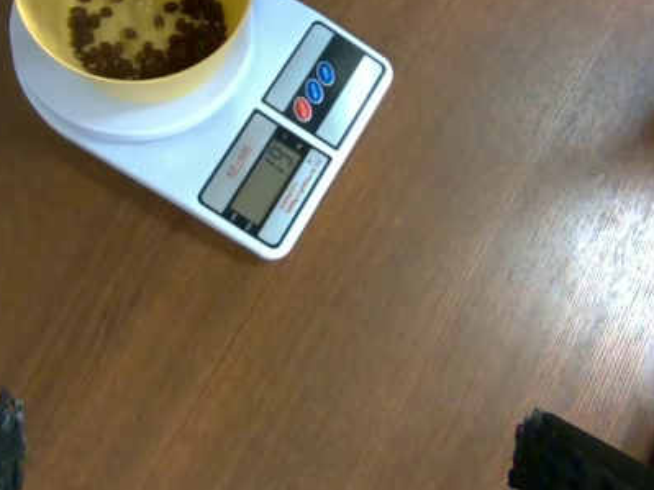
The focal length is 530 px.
Operator question: how far should I jog the arm left/right and up/down to center on the blue TARE button at (327, 72) in cm? Use a full sentence.
Answer:
The in-plane displacement between the gripper axis and the blue TARE button at (327, 72) amounts to 3.1 cm to the right and 2.4 cm up.
right of the claw: the scale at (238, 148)? Return a boolean.
Answer:
false
To get my fingers lined up with the display, which way and how far do I move sideways in cm? Use a full sentence.
Answer:
Measured sideways from the fingers, the position of the display is 0.1 cm to the right.
